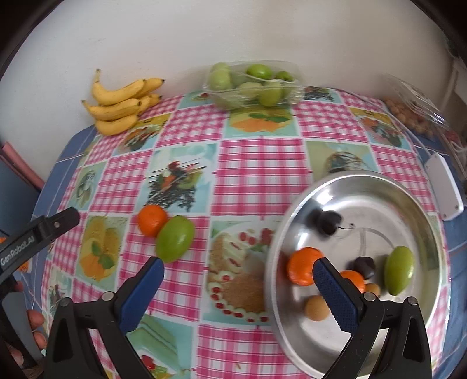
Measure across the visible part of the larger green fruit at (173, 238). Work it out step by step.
Actual size ≈ 3.5 cm
Endpoints: (160, 229), (188, 249)
Apparent size = √((188 − 160)² + (249 − 229)²) = 34 px
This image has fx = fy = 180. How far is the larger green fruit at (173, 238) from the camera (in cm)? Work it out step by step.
Depth = focal length × actual size / apparent size = 180 × 3.5 / 34 = 18.5 cm
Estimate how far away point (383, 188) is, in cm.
16.5
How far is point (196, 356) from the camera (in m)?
0.14
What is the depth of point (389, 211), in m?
0.17
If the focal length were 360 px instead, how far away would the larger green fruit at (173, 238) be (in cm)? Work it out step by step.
Depth = focal length × actual size / apparent size = 360 × 3.5 / 34 = 37.1 cm
